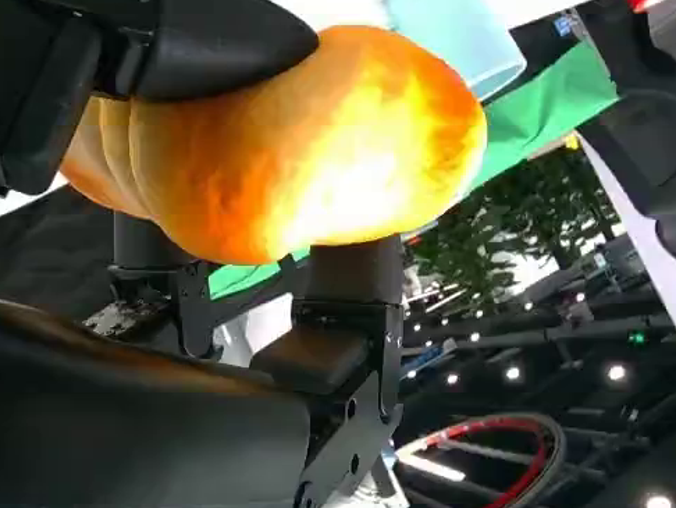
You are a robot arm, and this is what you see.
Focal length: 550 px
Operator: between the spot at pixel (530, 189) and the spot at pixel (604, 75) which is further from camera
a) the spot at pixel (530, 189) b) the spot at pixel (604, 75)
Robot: a
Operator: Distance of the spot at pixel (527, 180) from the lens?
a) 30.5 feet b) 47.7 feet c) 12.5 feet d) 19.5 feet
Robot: c
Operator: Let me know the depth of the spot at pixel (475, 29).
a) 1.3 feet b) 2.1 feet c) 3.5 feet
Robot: a
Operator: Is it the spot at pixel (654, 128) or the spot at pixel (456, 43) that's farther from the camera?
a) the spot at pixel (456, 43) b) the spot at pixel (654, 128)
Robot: b
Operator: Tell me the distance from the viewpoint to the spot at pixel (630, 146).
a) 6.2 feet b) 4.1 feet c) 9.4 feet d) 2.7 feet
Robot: b
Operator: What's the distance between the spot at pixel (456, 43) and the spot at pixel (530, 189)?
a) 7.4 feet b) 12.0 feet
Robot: b
